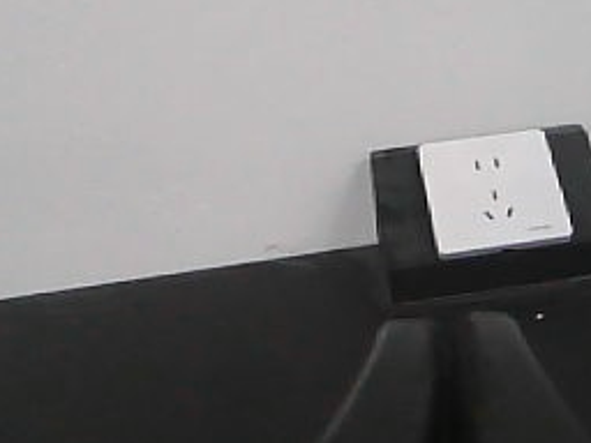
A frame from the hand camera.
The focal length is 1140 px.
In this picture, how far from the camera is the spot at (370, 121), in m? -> 0.754 meters.
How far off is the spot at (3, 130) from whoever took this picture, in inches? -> 29.4 inches.
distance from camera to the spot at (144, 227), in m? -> 0.779 meters.
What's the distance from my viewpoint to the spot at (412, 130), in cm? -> 75.8 centimeters.
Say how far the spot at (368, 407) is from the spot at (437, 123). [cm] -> 66.9 centimeters.
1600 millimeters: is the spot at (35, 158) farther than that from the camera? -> No.
